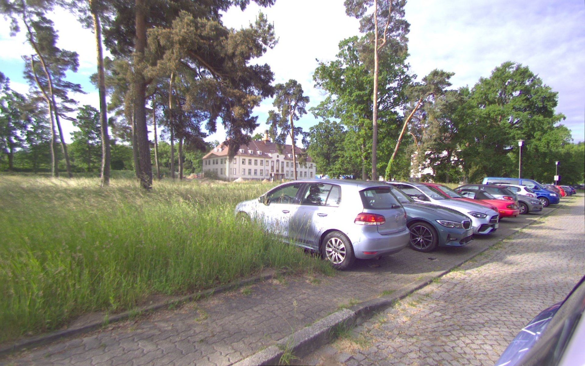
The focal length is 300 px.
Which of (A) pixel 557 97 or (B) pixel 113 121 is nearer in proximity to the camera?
(B) pixel 113 121

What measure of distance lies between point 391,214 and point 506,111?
77049 millimetres

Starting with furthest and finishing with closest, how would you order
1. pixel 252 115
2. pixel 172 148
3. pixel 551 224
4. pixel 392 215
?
pixel 172 148, pixel 551 224, pixel 252 115, pixel 392 215

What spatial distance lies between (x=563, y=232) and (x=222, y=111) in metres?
11.6

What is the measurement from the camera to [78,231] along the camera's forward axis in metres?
3.84

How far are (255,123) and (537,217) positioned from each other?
13.3 metres

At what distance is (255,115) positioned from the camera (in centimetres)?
1037

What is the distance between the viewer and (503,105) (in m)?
61.2

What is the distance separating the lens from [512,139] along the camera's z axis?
2338 inches

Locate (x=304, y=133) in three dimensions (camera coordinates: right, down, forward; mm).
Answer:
(3403, -9385, 64145)

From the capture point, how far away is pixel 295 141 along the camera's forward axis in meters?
65.4

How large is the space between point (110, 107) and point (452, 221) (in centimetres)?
5234

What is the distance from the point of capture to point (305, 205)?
5.65 m

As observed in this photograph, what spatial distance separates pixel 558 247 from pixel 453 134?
61677 mm

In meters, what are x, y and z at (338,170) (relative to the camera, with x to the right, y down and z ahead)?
(13.07, -2.31, 78.75)

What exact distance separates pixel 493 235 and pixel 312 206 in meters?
6.37

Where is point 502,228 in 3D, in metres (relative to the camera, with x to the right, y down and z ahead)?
(7.20, 1.57, 10.16)

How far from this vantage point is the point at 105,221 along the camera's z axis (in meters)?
3.68

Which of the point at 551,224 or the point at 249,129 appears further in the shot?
the point at 551,224

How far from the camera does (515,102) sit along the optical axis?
201 ft

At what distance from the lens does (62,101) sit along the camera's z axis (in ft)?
147

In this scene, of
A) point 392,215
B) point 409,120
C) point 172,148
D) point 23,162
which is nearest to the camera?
point 392,215
